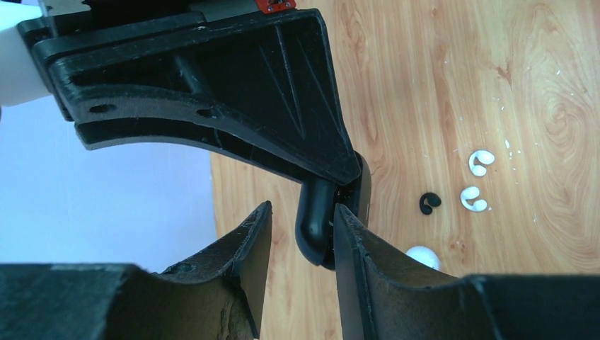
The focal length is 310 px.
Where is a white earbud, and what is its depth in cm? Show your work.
Pixel: (482, 155)
Edge pixels: (472, 172), (487, 151)
Size in pixels = √((487 - 472)² + (172 - 151)²) = 26 px
True size ≈ 2.7 cm
Depth = focal length × true size / size in pixels = 310 × 2.7 / 26 = 32.2 cm
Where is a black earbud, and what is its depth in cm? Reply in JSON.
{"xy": [434, 201], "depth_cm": 35.2}
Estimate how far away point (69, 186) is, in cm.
42.0
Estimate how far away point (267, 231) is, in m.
0.114
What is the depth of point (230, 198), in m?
0.572
